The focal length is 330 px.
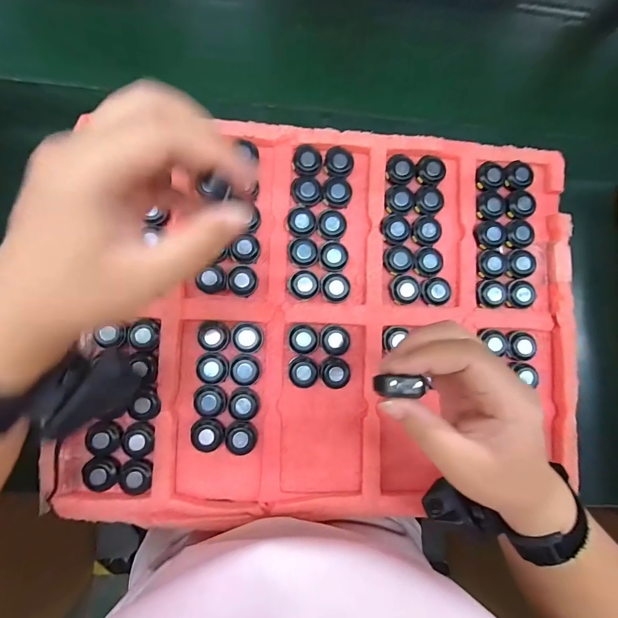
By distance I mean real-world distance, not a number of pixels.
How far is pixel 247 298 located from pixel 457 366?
21.4 centimetres

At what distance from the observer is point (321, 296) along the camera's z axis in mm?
328

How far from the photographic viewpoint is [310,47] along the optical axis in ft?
3.06

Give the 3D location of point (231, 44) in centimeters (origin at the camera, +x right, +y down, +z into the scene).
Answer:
(-21.2, -72.3, 91.1)

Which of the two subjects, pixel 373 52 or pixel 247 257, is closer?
pixel 247 257

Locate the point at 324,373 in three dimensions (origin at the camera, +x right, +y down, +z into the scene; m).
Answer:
(0.015, 0.062, 0.319)

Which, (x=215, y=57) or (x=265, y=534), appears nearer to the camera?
(x=265, y=534)

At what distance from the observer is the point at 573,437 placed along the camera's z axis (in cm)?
33.1

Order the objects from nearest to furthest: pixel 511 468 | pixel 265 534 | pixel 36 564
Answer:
pixel 511 468 < pixel 265 534 < pixel 36 564

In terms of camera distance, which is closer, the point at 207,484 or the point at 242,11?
the point at 207,484

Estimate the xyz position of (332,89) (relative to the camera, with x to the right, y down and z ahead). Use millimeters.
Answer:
(69, -650, 984)

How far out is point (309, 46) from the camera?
931 millimetres

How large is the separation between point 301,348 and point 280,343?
0.02m

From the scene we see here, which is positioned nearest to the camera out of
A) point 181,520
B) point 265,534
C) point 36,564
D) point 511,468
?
point 511,468

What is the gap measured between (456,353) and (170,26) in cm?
108.3

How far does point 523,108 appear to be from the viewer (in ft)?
2.23

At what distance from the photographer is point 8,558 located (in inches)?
31.62

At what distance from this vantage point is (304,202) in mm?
333

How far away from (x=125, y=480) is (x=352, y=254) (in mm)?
298

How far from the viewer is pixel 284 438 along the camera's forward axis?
32.3cm

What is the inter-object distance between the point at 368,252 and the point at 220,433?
22.5cm

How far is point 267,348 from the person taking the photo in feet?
1.06

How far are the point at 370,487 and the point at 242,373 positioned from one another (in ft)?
0.54
